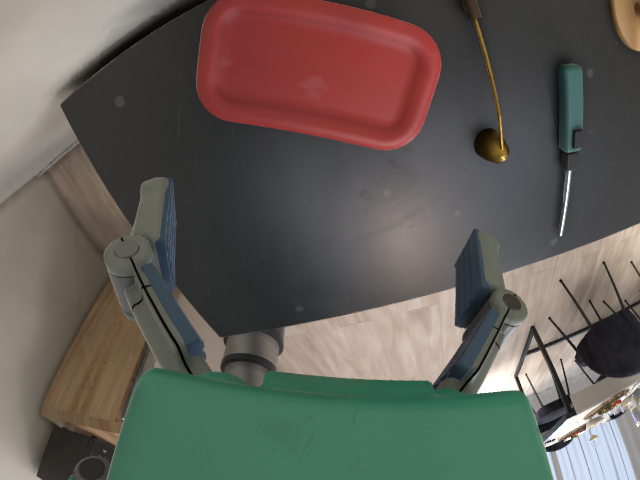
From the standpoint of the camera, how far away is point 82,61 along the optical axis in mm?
210

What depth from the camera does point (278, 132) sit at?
0.28 m

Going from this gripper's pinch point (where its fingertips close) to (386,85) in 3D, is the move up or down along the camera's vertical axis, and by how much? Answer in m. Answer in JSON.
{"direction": "up", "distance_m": 0.102}

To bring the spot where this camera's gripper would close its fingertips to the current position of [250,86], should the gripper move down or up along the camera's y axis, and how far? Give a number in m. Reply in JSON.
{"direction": "up", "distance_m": 0.102}

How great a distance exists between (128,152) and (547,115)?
0.46 metres

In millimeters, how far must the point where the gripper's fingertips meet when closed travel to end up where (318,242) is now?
234

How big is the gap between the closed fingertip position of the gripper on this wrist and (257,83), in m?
0.13

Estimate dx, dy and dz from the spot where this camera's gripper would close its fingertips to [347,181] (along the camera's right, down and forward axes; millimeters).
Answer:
(25, -53, 187)

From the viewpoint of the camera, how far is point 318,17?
0.17 m

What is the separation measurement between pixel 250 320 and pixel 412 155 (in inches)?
12.77

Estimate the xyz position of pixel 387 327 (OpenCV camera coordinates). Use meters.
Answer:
(0.392, 0.508, 1.732)

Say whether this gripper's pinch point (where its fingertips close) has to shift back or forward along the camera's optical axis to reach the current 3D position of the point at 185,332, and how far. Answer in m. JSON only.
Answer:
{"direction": "back", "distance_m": 0.065}

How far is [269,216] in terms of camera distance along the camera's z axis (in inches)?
13.38

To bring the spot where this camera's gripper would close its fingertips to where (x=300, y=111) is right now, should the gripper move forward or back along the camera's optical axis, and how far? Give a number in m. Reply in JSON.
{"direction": "forward", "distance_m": 0.083}

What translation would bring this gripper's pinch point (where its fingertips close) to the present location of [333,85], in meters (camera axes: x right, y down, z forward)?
(0.007, -0.101, 0.072)

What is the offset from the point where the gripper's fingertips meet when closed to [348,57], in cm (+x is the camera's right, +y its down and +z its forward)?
(1.7, -11.7, 5.9)

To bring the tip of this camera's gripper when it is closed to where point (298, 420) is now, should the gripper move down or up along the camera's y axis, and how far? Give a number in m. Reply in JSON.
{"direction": "down", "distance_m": 0.032}

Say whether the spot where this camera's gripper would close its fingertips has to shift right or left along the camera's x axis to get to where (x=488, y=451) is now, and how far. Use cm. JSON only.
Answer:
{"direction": "right", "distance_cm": 2.4}

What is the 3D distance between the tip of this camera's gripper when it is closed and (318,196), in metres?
0.20

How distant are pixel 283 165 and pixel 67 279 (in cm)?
149.5
